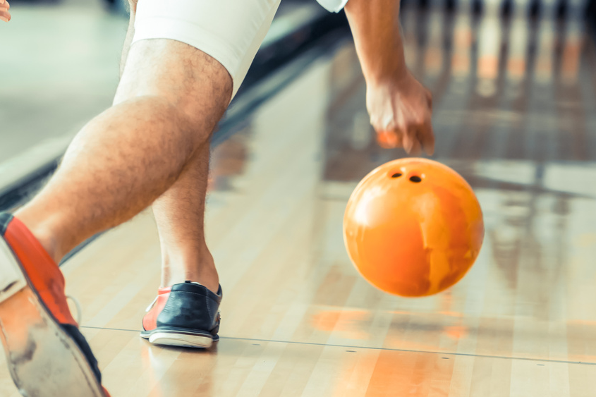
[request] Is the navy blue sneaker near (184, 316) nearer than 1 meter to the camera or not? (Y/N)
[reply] N
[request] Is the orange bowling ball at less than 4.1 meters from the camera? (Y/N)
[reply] Y
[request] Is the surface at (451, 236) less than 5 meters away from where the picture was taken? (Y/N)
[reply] Y
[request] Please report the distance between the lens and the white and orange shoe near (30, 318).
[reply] ~2.0 meters
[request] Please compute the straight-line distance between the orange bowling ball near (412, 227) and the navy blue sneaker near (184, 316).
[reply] ~0.4 meters
